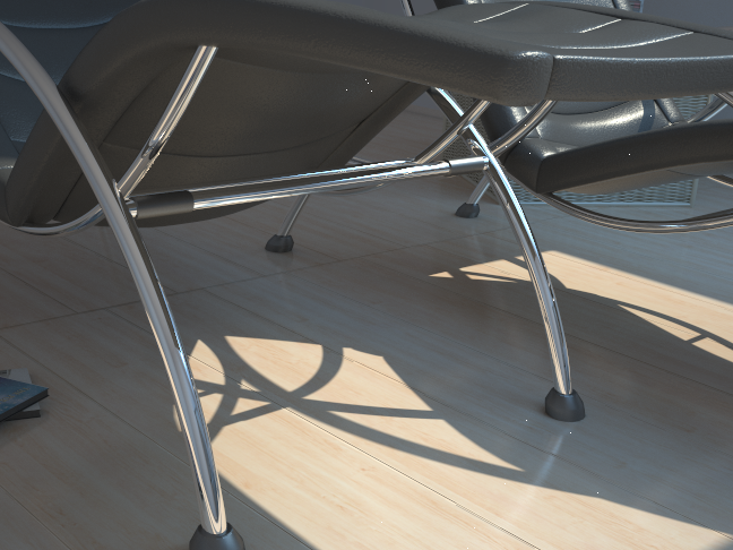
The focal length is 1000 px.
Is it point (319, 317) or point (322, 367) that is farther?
point (319, 317)

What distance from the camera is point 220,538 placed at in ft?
4.25

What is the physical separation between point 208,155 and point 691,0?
3004 mm

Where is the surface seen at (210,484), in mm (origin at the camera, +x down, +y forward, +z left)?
(273, 1299, 202)

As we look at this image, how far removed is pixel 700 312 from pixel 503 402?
81 cm

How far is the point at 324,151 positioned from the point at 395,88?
0.22 metres

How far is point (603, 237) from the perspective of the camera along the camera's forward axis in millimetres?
3082

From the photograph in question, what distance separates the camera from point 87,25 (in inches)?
89.8

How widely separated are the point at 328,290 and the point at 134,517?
109 cm

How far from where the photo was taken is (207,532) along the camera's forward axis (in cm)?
130

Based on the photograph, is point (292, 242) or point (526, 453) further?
point (292, 242)

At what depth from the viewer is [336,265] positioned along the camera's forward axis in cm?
263

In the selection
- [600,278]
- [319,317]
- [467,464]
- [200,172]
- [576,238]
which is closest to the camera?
[467,464]

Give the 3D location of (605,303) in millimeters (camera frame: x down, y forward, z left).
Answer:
(71, 2452, -590)

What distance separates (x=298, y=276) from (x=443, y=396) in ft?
2.49

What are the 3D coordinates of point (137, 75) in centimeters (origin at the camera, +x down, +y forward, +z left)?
(-27, 139, 31)

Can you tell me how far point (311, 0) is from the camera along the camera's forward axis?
112cm

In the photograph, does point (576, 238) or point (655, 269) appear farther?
point (576, 238)

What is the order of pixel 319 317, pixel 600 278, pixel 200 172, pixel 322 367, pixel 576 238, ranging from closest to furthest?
pixel 200 172 → pixel 322 367 → pixel 319 317 → pixel 600 278 → pixel 576 238

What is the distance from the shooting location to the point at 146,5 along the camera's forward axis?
1286mm

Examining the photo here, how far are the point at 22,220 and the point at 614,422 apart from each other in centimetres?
109

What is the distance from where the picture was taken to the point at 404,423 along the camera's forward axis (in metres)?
1.75

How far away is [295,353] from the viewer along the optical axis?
203 cm
